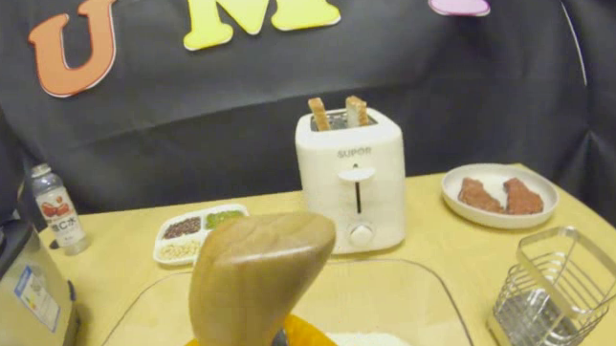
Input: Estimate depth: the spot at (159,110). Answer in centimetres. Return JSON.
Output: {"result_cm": 64.5}
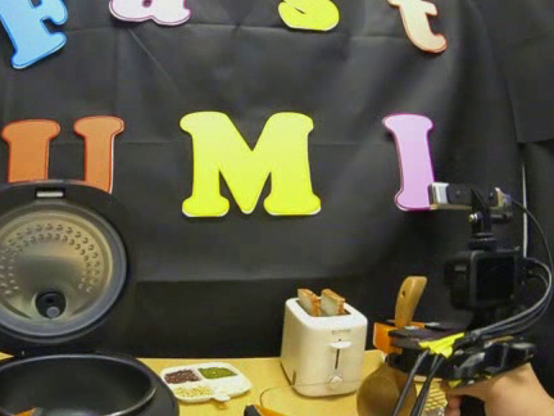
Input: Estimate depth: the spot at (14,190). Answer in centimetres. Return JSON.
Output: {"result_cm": 36.5}
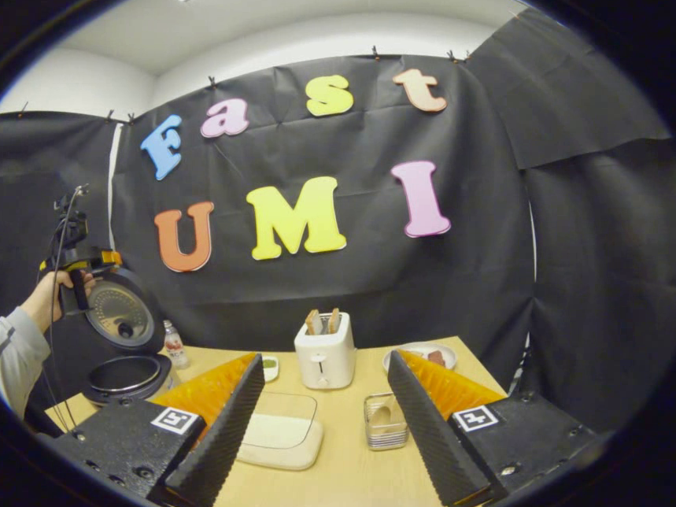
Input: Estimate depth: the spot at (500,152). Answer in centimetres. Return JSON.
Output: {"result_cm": 80.2}
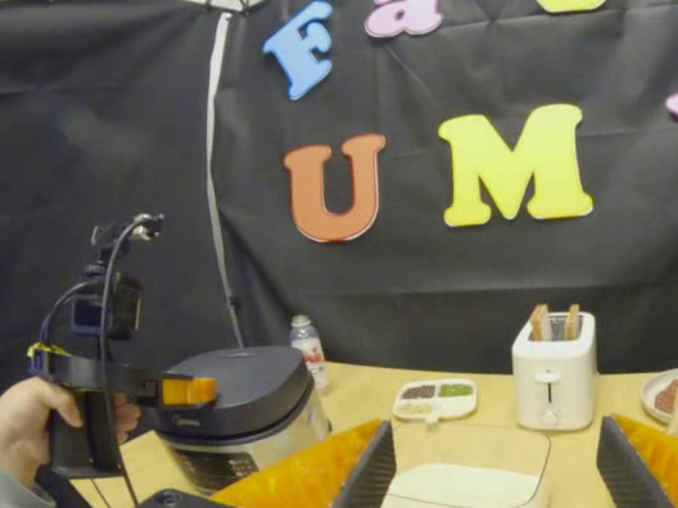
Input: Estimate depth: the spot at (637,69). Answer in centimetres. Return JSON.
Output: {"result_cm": 68.7}
